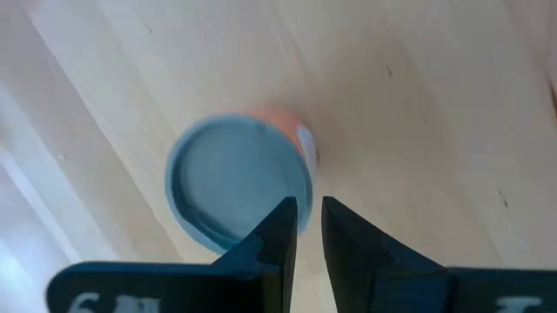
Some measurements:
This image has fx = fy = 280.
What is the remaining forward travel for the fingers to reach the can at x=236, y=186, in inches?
0.6 in along the approach axis.
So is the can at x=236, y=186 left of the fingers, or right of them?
Hmm, left.
